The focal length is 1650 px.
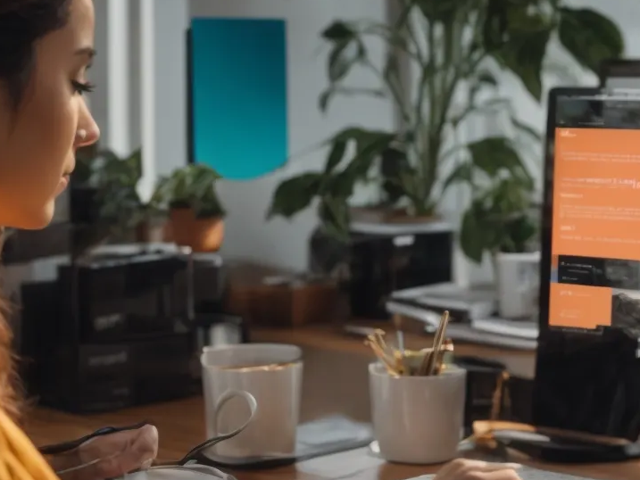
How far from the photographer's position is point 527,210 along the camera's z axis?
8.57 feet

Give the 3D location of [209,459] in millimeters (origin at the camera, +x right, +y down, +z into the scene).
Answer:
(-120, 242, 1840)

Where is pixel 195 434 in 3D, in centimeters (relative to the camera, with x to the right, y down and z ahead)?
(-15, 24, 202)

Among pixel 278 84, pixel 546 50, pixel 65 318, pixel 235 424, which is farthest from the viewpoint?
pixel 278 84

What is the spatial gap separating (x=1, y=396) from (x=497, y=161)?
1367mm

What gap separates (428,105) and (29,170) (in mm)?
1663

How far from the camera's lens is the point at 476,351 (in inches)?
88.0

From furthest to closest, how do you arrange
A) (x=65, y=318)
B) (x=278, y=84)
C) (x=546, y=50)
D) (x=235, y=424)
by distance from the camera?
1. (x=278, y=84)
2. (x=546, y=50)
3. (x=65, y=318)
4. (x=235, y=424)

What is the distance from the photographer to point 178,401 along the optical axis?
2.28 metres

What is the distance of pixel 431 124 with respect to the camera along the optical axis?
273 centimetres

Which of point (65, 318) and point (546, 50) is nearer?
point (65, 318)

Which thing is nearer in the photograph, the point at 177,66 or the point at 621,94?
the point at 621,94

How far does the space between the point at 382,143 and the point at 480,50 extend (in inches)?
10.2

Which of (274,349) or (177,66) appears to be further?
(177,66)

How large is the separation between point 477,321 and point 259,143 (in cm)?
87

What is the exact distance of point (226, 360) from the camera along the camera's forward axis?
75.6 inches

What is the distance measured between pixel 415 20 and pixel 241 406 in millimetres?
1451

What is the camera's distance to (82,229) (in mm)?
2352

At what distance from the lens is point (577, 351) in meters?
1.90

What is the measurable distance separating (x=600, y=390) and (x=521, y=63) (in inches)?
32.5

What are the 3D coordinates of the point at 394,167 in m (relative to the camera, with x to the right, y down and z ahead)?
(0.12, -0.12, 2.73)

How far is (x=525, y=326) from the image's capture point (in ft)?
7.46

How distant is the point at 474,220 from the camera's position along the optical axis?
2.55 m
